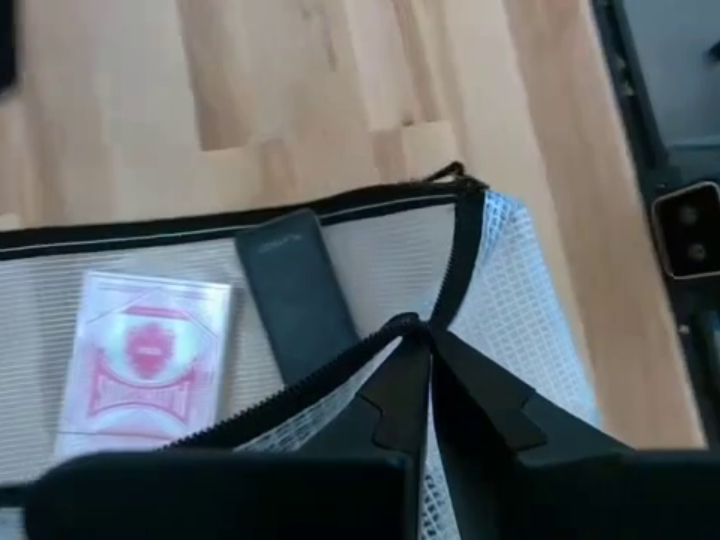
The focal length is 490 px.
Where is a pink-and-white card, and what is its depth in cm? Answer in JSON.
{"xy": [147, 366], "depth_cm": 22.1}
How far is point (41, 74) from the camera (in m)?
0.25
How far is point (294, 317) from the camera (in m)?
0.22
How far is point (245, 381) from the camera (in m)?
0.23
